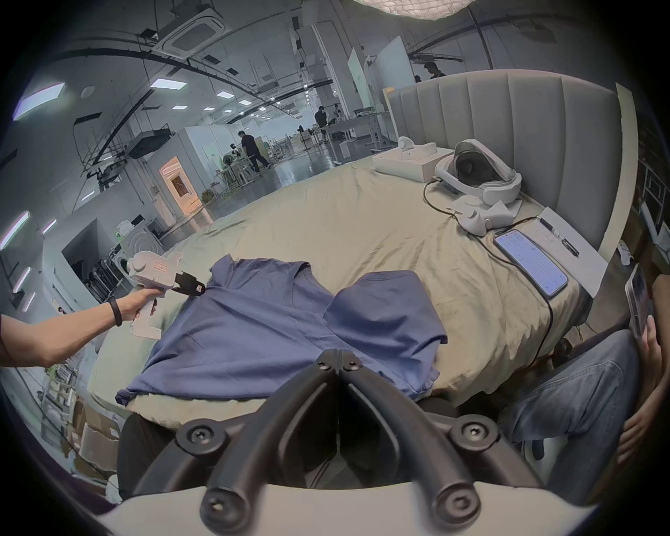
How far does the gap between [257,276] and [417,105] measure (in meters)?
0.925

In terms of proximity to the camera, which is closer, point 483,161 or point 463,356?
point 463,356

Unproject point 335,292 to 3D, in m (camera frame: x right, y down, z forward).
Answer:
(0.002, 0.042, 0.344)

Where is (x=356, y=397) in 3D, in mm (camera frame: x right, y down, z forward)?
(9, 54, 72)

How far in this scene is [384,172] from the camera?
730 millimetres

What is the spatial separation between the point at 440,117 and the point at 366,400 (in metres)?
0.873

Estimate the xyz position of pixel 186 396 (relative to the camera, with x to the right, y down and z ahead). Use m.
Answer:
(-0.270, 0.234, 0.245)

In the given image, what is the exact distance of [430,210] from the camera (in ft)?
1.460

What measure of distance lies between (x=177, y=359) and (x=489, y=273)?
627 mm

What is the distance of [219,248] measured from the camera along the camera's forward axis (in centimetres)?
69.2

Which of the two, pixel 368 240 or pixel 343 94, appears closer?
pixel 368 240

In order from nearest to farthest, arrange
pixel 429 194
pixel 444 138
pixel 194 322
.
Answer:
pixel 194 322, pixel 429 194, pixel 444 138

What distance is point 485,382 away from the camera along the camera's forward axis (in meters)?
0.186

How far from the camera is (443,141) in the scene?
0.608 metres

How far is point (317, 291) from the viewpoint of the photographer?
344 millimetres

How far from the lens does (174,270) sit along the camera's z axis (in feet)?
1.258

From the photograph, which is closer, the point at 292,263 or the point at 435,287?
the point at 435,287

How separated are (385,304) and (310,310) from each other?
0.416 feet

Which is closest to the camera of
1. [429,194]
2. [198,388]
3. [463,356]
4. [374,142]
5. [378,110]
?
[463,356]

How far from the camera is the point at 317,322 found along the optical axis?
0.933ft

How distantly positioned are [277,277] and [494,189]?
537 mm

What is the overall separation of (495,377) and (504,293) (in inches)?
4.97

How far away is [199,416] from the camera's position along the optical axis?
0.216 metres
